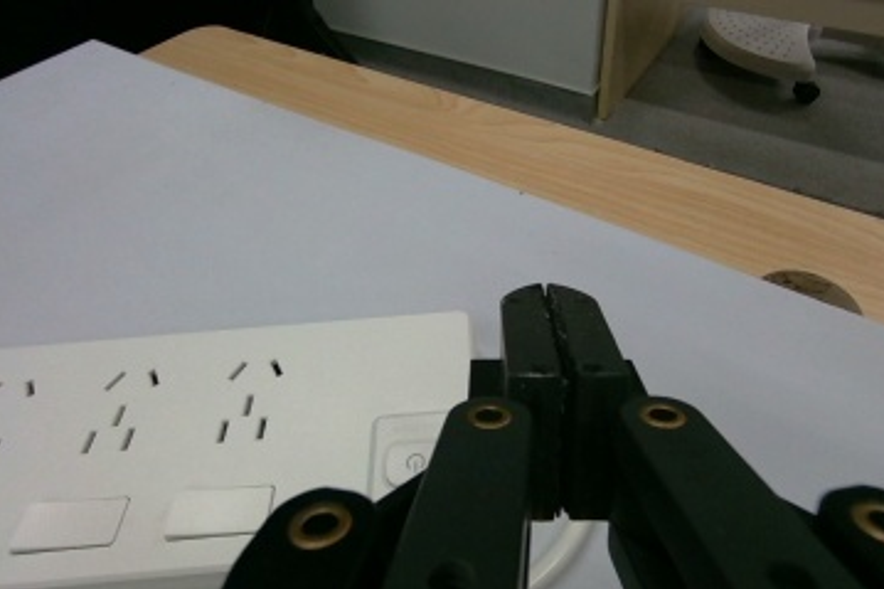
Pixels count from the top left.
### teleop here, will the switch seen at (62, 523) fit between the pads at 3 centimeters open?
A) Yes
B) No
A) Yes

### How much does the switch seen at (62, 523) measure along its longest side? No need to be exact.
3 centimeters

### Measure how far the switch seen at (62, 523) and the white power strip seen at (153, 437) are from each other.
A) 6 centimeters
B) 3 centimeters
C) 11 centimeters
B) 3 centimeters

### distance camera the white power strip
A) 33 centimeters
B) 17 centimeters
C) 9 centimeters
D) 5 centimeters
B) 17 centimeters

